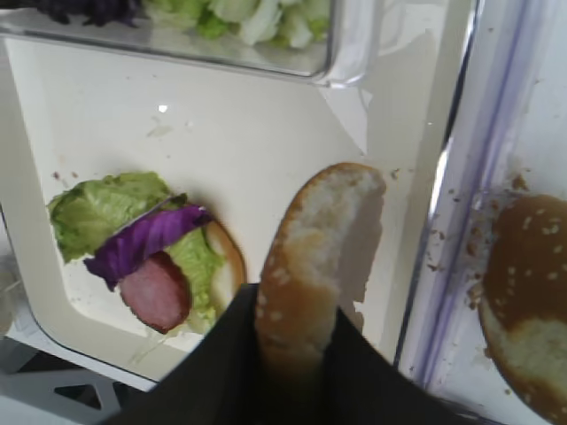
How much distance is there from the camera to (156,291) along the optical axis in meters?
0.246

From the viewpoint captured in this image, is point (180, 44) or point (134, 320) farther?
point (134, 320)

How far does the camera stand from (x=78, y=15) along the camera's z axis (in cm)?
18.3

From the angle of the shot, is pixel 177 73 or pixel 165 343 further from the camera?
pixel 165 343

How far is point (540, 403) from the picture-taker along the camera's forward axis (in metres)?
0.151

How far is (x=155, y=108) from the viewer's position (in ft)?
0.755

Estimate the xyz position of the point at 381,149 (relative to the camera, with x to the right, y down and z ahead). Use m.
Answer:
(0.044, -0.023, 0.198)

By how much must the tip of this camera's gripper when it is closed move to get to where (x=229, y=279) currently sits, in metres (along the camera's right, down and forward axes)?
(-0.032, 0.013, 0.127)

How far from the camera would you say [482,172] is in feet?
0.621

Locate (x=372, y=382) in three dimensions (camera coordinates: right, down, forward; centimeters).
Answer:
(1.4, 3.1, 7.3)

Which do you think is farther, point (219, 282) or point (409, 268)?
point (219, 282)

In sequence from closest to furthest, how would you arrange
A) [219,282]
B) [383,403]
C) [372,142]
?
1. [383,403]
2. [372,142]
3. [219,282]

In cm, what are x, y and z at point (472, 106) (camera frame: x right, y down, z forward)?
(7.7, -3.8, 17.9)

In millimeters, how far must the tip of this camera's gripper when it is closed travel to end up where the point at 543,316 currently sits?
88

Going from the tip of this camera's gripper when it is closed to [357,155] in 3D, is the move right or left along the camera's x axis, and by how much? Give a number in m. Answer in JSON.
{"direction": "right", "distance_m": 0.034}

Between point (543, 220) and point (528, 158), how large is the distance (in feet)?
0.135

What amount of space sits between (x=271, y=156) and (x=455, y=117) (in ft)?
0.287

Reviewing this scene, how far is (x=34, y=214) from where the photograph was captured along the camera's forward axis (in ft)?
0.951

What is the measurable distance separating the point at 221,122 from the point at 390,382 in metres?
0.171

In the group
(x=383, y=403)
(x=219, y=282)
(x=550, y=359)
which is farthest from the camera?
(x=219, y=282)

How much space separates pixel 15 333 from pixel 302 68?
0.366m

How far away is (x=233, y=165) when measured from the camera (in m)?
0.229

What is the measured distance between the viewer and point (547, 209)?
0.499ft

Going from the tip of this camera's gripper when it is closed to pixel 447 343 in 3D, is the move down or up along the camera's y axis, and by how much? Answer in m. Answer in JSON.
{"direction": "down", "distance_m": 0.044}

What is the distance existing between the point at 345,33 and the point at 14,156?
23.1cm

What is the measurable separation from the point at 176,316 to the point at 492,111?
190mm

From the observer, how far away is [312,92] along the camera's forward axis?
197 millimetres
